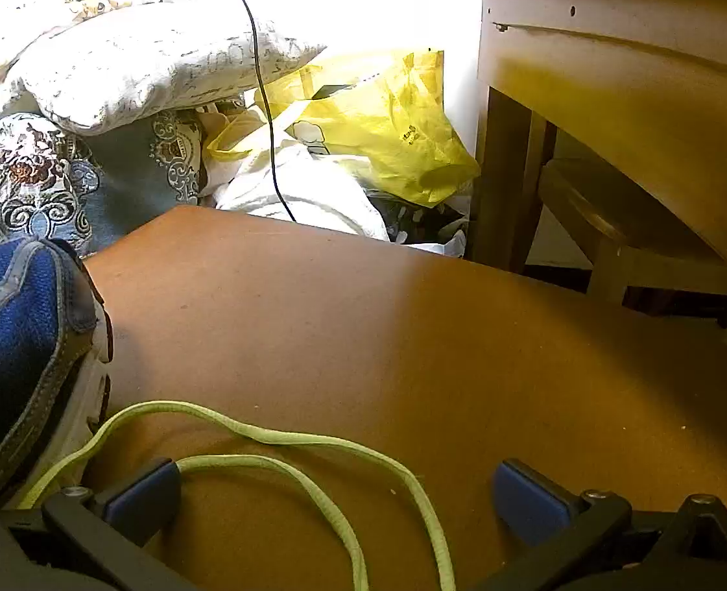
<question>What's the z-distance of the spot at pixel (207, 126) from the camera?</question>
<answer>around 0.623 m</answer>
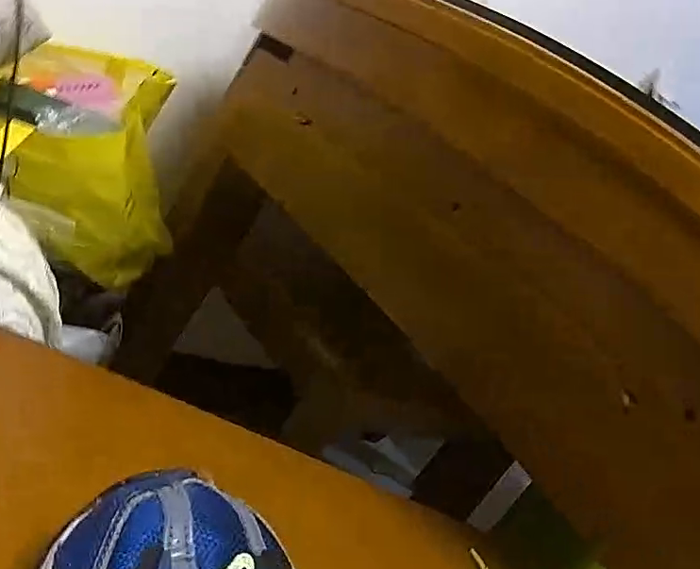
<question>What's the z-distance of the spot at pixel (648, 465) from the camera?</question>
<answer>around 0.399 m</answer>
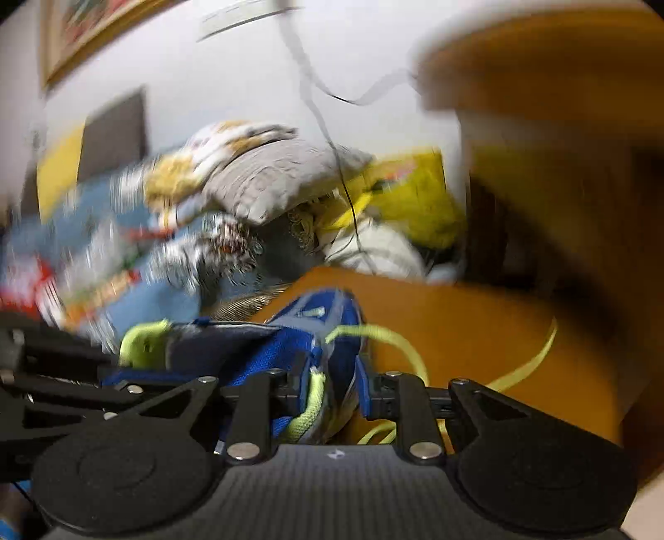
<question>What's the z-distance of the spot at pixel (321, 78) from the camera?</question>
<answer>around 0.803 m</answer>
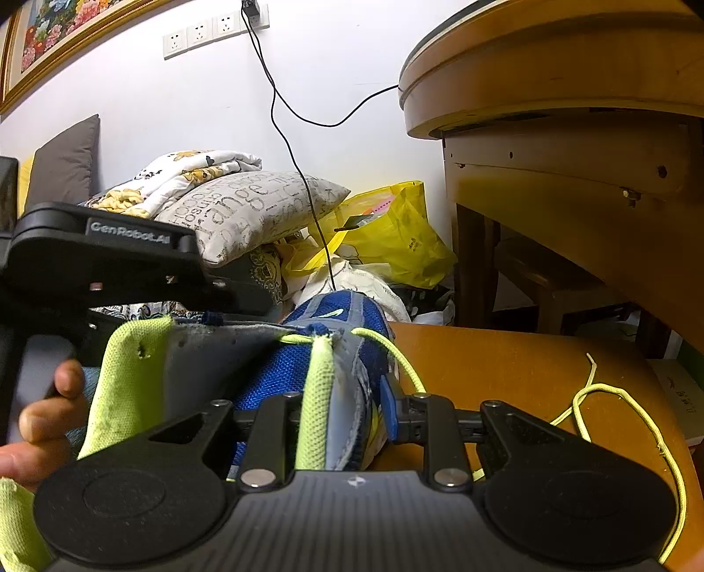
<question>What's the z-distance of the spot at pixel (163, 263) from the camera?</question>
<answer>around 0.113 m</answer>
